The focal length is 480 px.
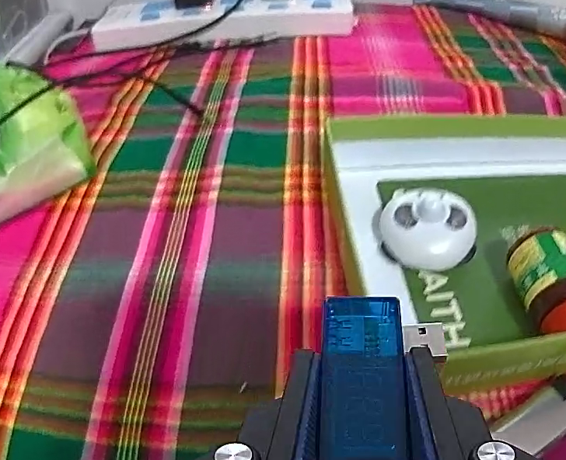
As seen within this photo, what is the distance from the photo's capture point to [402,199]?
0.220 metres

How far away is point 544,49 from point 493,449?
1.546ft

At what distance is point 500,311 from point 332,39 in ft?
1.014

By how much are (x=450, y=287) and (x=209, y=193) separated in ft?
0.447

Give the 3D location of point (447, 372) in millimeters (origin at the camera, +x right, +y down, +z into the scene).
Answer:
(55, 49, 150)

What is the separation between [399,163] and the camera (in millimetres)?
265

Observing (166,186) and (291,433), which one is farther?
(166,186)

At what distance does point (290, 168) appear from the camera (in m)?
0.272

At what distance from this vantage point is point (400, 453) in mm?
97

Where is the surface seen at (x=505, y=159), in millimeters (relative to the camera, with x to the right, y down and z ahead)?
(134, -44, 266)

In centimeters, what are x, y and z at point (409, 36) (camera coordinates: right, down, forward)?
(11.7, -18.8, 42.3)

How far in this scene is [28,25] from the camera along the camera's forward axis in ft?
1.713

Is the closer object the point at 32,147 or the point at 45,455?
the point at 45,455

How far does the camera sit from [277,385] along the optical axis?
7.06 inches

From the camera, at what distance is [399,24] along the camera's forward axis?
0.447 metres

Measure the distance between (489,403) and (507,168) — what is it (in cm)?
15.5

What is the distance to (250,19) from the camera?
41.0 cm

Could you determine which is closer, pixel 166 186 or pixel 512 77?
pixel 166 186

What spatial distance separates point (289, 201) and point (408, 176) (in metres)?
0.069

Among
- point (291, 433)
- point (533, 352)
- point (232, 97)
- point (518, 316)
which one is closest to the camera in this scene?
point (291, 433)

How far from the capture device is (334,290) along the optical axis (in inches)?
8.29

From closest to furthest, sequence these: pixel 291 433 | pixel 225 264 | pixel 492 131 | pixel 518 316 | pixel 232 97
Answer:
1. pixel 291 433
2. pixel 518 316
3. pixel 225 264
4. pixel 492 131
5. pixel 232 97

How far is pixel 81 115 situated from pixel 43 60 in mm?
175
